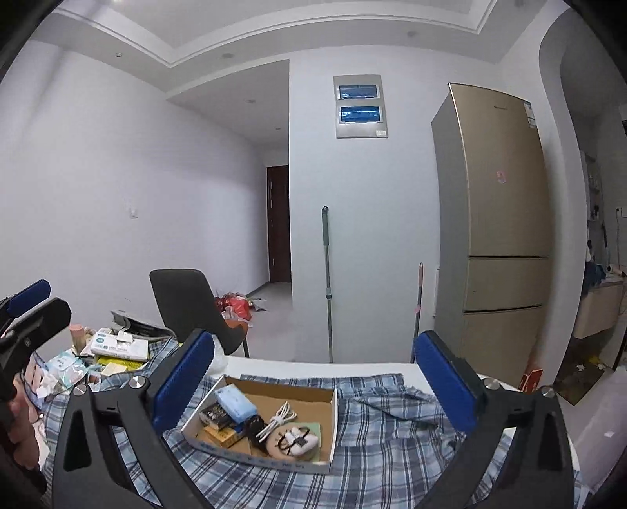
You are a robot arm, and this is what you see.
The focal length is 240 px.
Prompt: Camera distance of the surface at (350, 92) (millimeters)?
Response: 1311

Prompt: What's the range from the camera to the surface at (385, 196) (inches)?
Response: 54.6

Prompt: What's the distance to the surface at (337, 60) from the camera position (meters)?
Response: 1.283

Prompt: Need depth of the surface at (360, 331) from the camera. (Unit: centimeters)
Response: 152.3

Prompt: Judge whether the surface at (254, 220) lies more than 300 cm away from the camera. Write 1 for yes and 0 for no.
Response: 1

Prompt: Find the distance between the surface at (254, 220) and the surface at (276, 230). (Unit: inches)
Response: 22.4

